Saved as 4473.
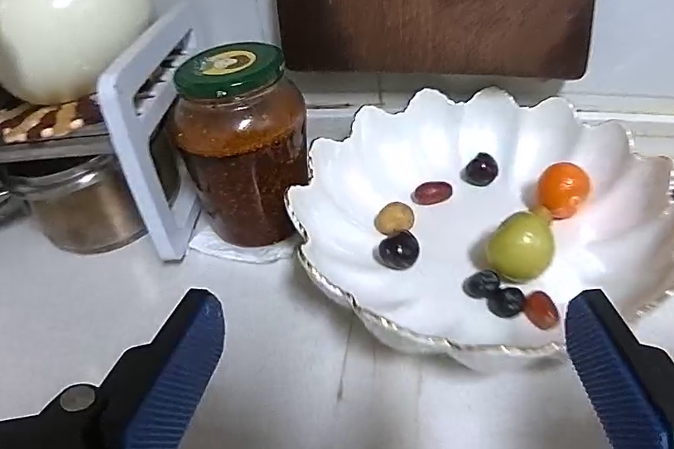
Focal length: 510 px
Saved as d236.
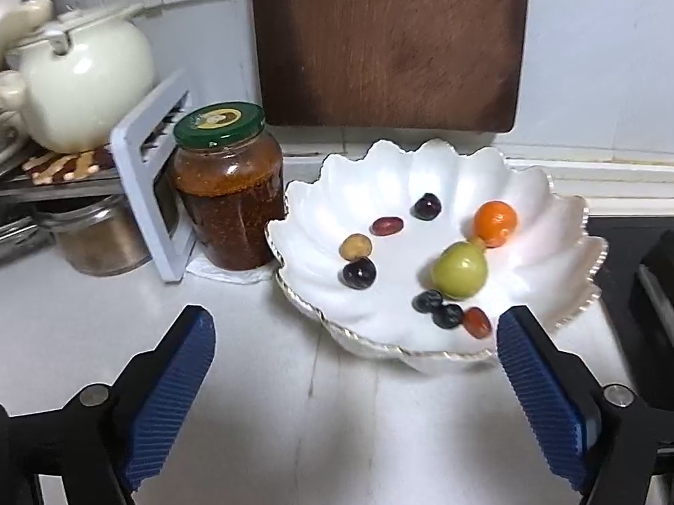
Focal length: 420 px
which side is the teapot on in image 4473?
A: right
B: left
B
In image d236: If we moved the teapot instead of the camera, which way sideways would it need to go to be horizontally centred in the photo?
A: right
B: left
A
